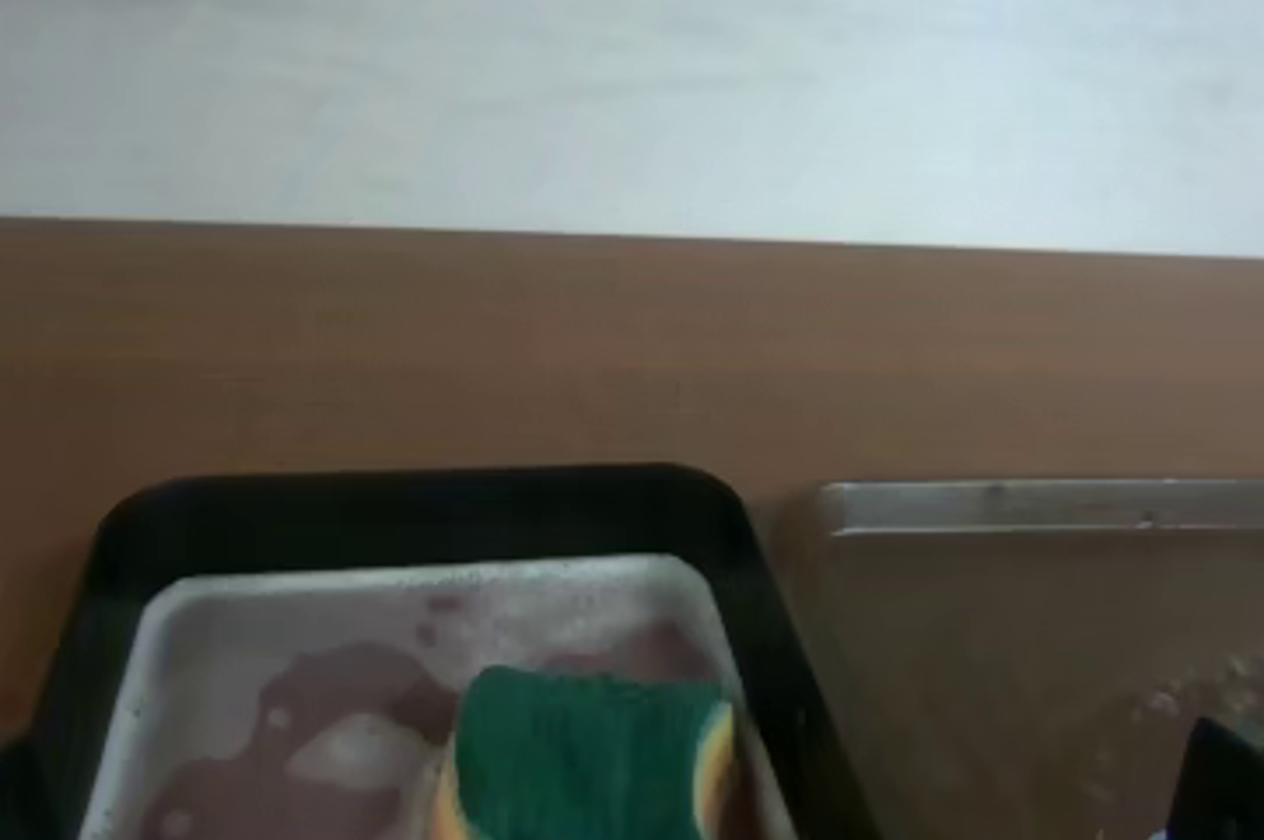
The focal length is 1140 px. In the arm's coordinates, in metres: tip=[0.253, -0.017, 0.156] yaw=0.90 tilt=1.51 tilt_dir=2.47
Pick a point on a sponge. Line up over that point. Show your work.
Sponge: at (593, 754)
Spot straight below the gripper: below the image
Gap right in the image ≈ 0.003 m
Gap up in the image ≈ 0.124 m
Image right, in the arm's axes = (cos(yaw), sin(yaw)) = (cos(0.90), sin(0.90)) = (0.622, 0.783)
Image up, in the arm's axes = (-sin(yaw), cos(yaw)) = (-0.783, 0.622)
Move = gap right × image right + gap up × image up = 0.003 × (0.622, 0.783) + 0.124 × (-0.783, 0.622) = (-0.095, 0.079) m
New position = tip + move = (0.253, -0.017) + (-0.095, 0.079) = (0.158, 0.062) m
Distance to move = √((-0.095)² + 0.079²) = 0.124 m
Lined up already (within 0.02 m)? 0.124 ≥ 0.02, so no
